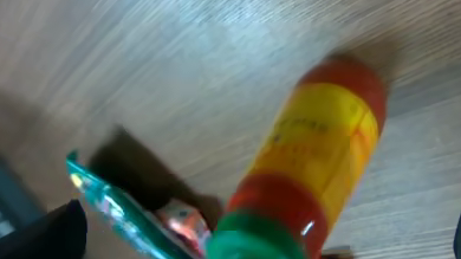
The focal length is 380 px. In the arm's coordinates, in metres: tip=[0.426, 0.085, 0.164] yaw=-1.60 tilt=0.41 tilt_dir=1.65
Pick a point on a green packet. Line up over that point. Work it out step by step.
Green packet: at (134, 221)
Going straight down, the gripper lands at: (383, 21)
Offset right in the picture ≈ -0.201 m
Offset up in the picture ≈ -0.214 m
Picture right, in the arm's axes = (cos(yaw), sin(yaw)) = (cos(-1.60), sin(-1.60)) = (-0.029, -1.000)
Picture up, in the arm's axes = (-sin(yaw), cos(yaw)) = (1.000, -0.029)
Move = offset right * picture right + offset up * picture up = -0.201 * (-0.029, -1.000) + (-0.214) * (1.000, -0.029) = (-0.208, 0.207) m
New position = tip + move = (0.426, 0.085) + (-0.208, 0.207) = (0.218, 0.292) m
Length of the move = sqrt((-0.208)^2 + 0.207^2) = 0.293 m
Already lined up (within 0.02 m)? 0.293 >= 0.02, so no
